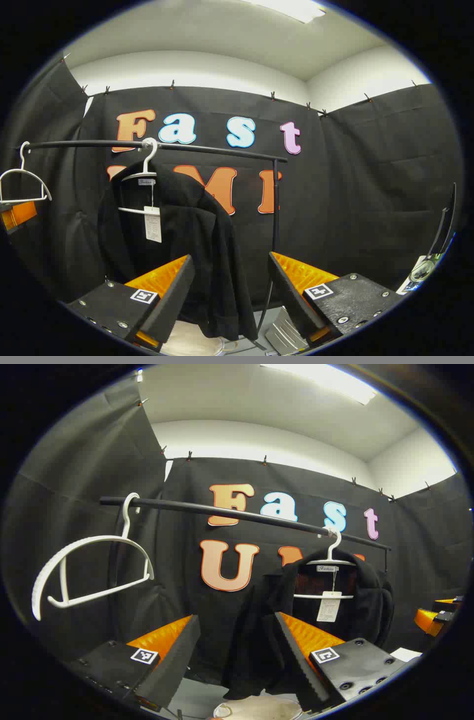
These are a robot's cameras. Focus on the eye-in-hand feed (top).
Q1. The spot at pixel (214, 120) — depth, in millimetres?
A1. I'd estimate 1048mm.

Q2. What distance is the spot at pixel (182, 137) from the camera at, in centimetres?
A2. Around 96.7cm.

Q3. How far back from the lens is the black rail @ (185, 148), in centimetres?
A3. Looks like 41.1cm.

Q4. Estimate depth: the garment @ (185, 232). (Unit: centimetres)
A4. Estimated at 27.8cm.

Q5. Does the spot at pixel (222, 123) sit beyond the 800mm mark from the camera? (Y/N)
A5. Y

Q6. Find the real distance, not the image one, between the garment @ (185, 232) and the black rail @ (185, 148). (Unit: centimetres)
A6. About 25.5cm.

